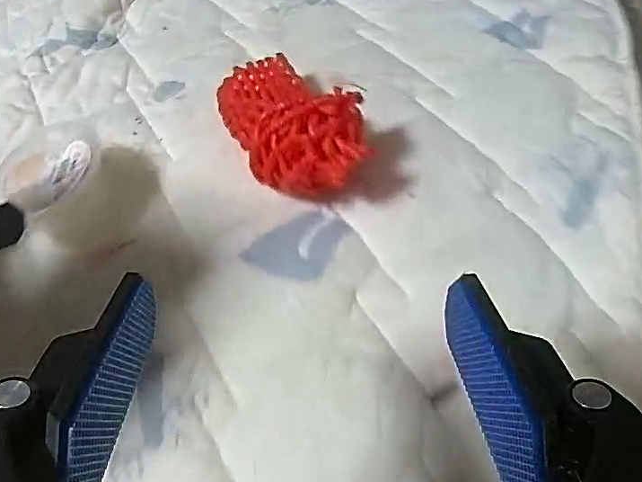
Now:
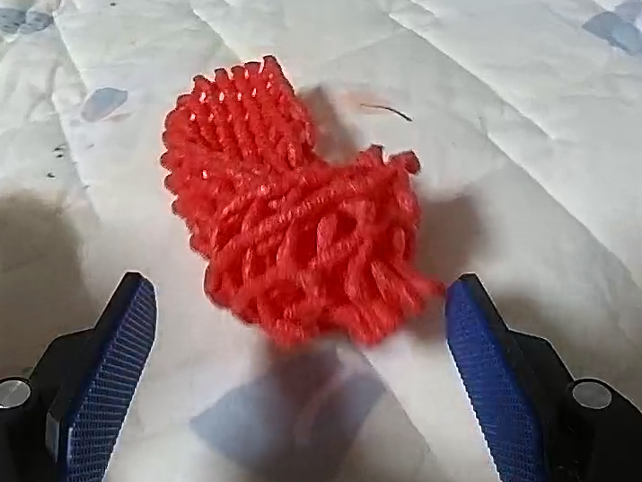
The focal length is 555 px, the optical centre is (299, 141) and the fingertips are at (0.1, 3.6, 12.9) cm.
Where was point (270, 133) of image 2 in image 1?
[281, 90]
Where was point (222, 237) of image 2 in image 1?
[259, 130]
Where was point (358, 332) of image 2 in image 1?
[331, 173]
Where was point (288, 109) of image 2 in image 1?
[291, 79]
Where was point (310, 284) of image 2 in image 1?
[306, 147]
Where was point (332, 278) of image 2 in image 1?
[317, 143]
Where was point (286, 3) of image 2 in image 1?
[288, 25]
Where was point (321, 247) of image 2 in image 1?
[310, 129]
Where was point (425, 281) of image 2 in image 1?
[365, 147]
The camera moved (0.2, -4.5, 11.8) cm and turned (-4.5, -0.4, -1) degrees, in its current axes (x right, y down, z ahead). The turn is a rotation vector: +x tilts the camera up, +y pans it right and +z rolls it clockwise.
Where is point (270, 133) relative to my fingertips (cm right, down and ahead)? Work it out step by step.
Same point in image 1: (281, 90)
Lens distortion: small
Corrected for the turn = (281, 90) rotated by (4.5, 0.4, 1) degrees = (286, 45)
Shift in y = 45 - 133 = -88 px
Pixels from centre = 45 - 141 = -96 px
Depth = (focal length · move down - pixels from centre · move ahead) / shift = (555 · (-4.5) - (-96) · 11.8) / (-88) = (-2497.5 - (-1132.8)) / (-88) = -1364.7 / (-88) = 15.5 cm
Right of the camera = (x - centre x) · depth / focal length = (270 - 299) · 15.5 / 555 = -0.8 cm
Down from the camera = (y - centre y) · depth / focal length = (133 - 141) · 15.5 / 555 = -0.2 cm
From the fingertips = (right, down, depth) - fingertips = (-0.8, -0.2, 15.5) - (0.1, 3.6, 12.9) = (-0.9, -3.8, 2.6) cm
If I closed now, would that point be between the fingertips? no
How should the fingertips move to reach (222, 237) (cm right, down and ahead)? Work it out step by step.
Same point in image 1: (259, 130)
Lens distortion: small
Corrected for the turn = (259, 130) rotated by (4.5, 0.4, 1) degrees = (263, 86)
Shift in y = 86 - 237 = -151 px
Pixels from centre = 86 - 141 = -55 px
Depth = (focal length · move down - pixels from centre · move ahead) / shift = (555 · (-4.5) - (-55) · 11.8) / (-151) = (-2497.5 - (-649)) / (-151) = -1848.5 / (-151) = 12.2 cm
Right of the camera = (x - centre x) · depth / focal length = (222 - 299) · 12.2 / 555 = -1.7 cm
Down from the camera = (y - centre y) · depth / focal length = (237 - 141) · 12.2 / 555 = 2.1 cm
From the fingertips = (right, down, depth) - fingertips = (-1.7, 2.1, 12.2) - (0.1, 3.6, 12.9) = (-1.8, -1.5, -0.7) cm
If I closed now, would that point be between the fingertips? maybe
